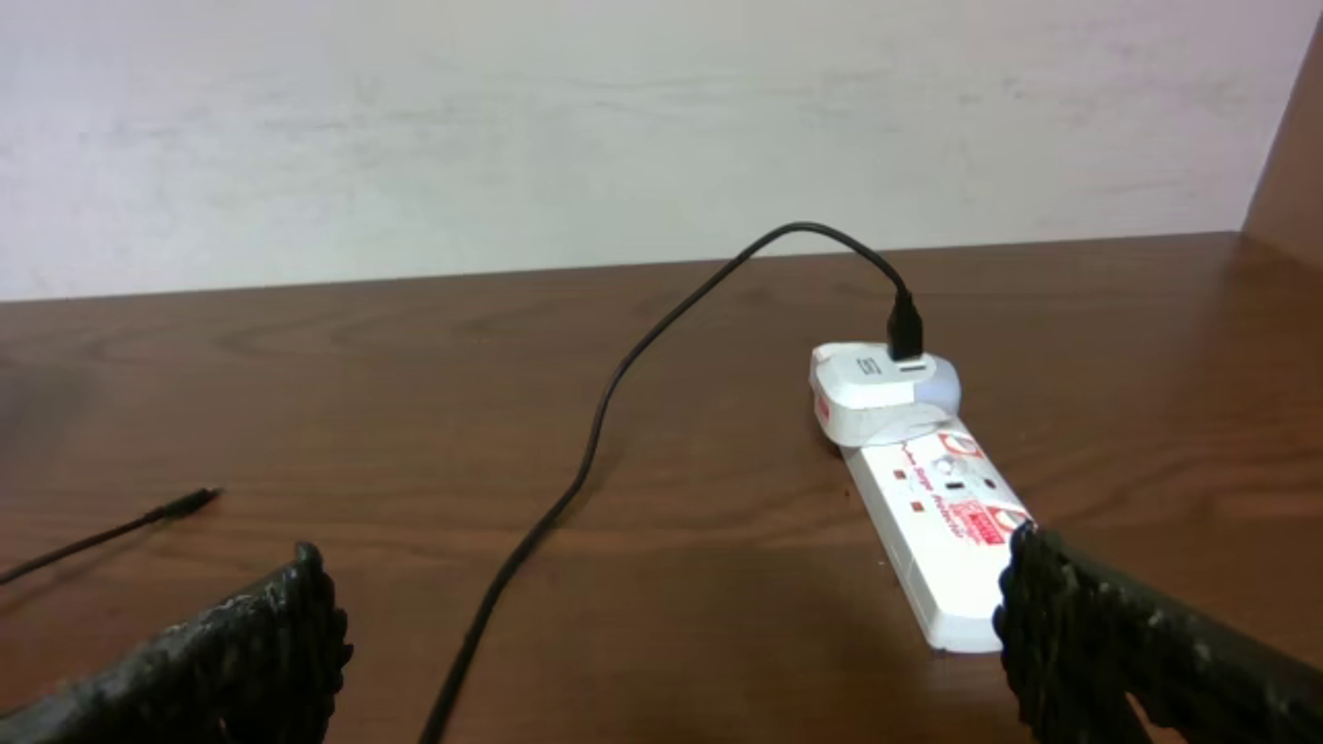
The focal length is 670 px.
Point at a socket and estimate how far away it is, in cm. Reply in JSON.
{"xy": [941, 515], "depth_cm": 29.6}
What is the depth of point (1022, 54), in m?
0.54
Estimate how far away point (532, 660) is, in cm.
27.4
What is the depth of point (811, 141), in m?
0.57
